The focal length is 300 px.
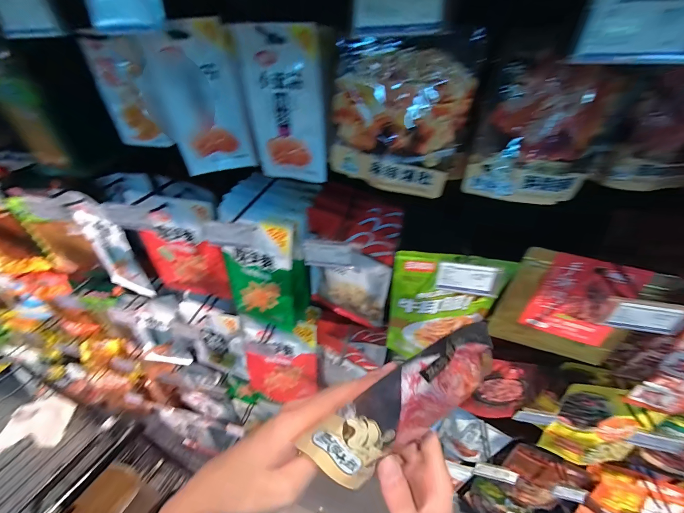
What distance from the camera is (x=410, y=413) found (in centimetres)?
21.9

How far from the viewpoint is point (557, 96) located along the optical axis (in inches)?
11.47

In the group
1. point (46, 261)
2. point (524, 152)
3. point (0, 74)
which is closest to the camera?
point (524, 152)

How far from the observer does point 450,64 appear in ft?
0.96

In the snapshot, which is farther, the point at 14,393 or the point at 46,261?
the point at 14,393

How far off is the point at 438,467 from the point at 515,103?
1.190ft

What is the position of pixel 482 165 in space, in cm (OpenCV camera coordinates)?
(16.1, -10.5, 33.9)

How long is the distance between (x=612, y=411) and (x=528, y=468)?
0.33 metres

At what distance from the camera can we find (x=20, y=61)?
0.45m

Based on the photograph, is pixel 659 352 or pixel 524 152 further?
pixel 659 352

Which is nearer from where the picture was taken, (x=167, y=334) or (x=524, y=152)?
(x=524, y=152)

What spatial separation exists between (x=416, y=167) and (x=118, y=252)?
65.3 cm

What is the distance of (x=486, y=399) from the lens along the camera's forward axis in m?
0.74

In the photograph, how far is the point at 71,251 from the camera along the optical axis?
727 mm

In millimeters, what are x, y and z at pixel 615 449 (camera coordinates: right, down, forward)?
(611, 431, 659)

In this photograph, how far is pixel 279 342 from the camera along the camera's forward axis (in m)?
0.74

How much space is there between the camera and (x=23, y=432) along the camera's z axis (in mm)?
868

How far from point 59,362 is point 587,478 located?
1950 millimetres

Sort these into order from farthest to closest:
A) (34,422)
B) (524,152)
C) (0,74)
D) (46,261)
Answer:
(34,422)
(46,261)
(0,74)
(524,152)

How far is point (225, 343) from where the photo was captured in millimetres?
775

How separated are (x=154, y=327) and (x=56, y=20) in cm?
69.4

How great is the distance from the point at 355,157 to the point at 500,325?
40.3cm

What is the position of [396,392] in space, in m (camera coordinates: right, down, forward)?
(0.039, 0.096, 0.209)
